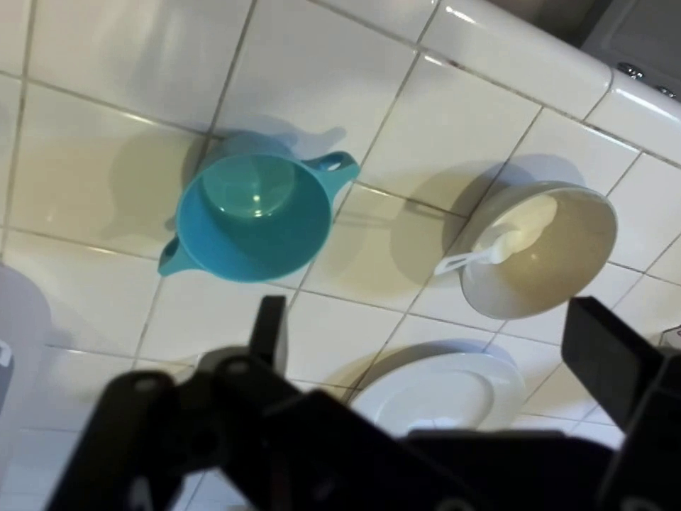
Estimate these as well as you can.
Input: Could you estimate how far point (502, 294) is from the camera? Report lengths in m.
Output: Its depth is about 0.439 metres.
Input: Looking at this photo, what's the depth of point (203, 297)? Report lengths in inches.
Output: Point (203, 297) sits about 17.0 inches away.
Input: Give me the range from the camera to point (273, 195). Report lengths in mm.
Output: The depth is 378 millimetres.
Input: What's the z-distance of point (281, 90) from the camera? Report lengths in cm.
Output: 34.1 centimetres or so.
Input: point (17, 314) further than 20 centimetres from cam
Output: Yes
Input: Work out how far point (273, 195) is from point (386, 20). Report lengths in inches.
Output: It's about 5.5 inches.
